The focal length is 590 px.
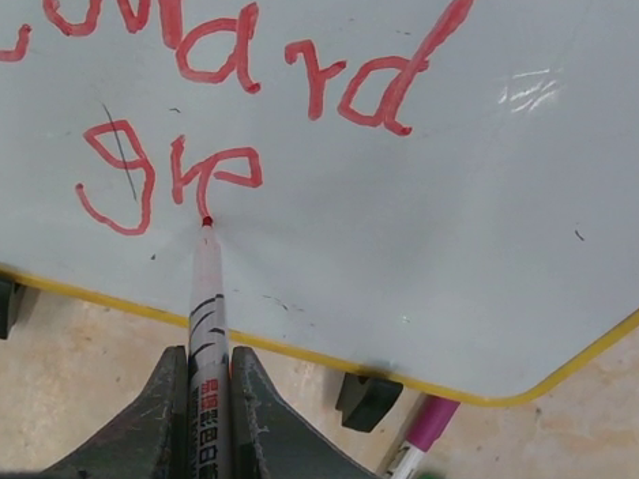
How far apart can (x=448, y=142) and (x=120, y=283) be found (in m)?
0.118

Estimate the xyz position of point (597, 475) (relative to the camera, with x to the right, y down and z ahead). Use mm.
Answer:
(129, 111, 289)

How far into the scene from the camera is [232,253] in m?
0.192

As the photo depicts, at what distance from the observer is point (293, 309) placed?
0.209 m

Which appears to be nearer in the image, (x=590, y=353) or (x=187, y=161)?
(x=187, y=161)

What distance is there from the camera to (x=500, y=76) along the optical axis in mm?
153

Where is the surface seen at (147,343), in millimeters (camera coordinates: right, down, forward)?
(-72, 44, 239)

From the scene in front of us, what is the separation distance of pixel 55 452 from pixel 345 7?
7.95 inches

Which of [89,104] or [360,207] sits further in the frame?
[360,207]

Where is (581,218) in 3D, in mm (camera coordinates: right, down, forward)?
(74, -6, 182)

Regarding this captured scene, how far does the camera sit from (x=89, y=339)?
23.3 centimetres

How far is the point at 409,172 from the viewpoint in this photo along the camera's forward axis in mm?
171

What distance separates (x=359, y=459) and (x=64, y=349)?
0.136 metres

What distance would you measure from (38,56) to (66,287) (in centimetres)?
8.8

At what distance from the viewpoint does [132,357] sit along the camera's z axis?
23.7cm

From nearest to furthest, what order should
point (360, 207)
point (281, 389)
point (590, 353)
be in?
point (360, 207)
point (590, 353)
point (281, 389)

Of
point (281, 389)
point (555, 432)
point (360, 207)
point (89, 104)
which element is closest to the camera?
point (89, 104)

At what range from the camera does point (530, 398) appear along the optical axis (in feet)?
0.802

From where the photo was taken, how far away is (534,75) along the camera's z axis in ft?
0.503

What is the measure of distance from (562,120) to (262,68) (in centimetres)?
7.7

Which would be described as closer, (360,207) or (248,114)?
(248,114)

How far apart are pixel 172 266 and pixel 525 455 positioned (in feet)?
0.622

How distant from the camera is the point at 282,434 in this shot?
88 mm
